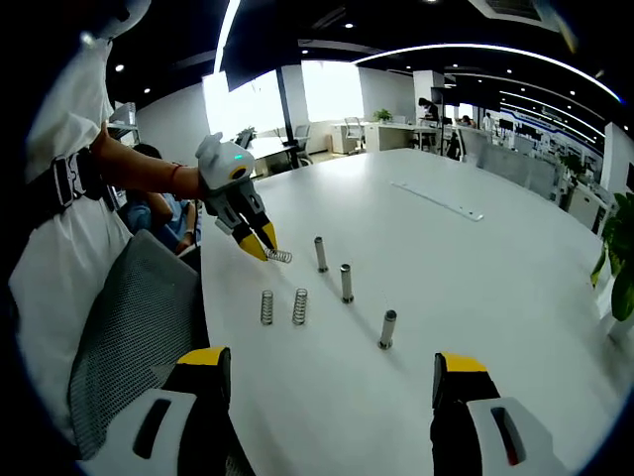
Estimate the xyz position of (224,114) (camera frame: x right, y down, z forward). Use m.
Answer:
(-1.991, -2.740, 3.129)

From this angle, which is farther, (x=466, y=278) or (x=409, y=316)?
(x=466, y=278)

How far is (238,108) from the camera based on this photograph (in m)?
3.177

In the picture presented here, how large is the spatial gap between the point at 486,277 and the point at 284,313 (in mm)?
322

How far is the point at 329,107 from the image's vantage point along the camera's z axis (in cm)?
402.1

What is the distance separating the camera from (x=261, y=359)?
0.217 meters

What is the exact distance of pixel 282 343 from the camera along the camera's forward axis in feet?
0.768

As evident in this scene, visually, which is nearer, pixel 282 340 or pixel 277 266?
pixel 282 340

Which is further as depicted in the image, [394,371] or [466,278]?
[466,278]

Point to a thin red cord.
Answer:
[172,174]

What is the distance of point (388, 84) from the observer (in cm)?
408.8

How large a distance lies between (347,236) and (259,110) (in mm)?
4338

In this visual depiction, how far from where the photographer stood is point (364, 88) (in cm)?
398.7

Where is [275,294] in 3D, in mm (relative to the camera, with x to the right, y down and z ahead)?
(-73, 60, 301)

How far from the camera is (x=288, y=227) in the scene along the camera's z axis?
0.452m

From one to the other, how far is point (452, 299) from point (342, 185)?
48.1 cm

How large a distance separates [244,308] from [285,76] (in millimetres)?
4929

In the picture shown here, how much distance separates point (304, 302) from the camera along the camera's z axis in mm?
277
